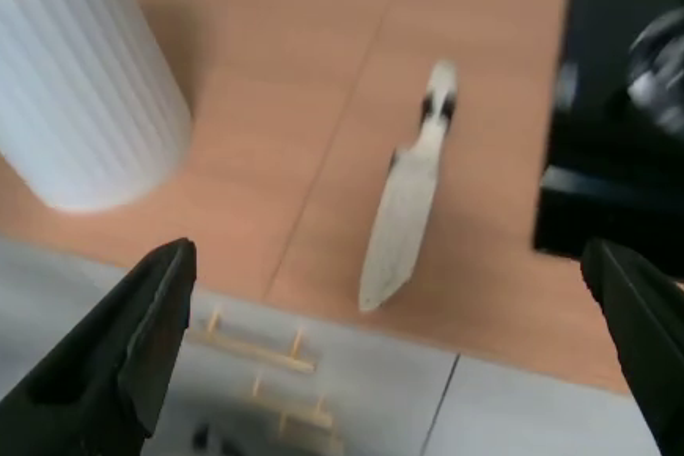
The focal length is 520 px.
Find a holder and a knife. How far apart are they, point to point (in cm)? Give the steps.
Holder: pixel (43, 76), depth ≈ 32.6 cm
Knife: pixel (411, 202), depth ≈ 42.9 cm
Gap in the image plane ≈ 25.5 cm
Depth gap = 42.9 - 32.6 = 10.3 cm
Straight-line distance = √(gap in the image plane² + depth gap²) = √(25.5² + 10.3²) = 27.5 cm
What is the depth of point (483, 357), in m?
0.384
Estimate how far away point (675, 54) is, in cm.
51.0
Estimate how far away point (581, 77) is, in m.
0.510
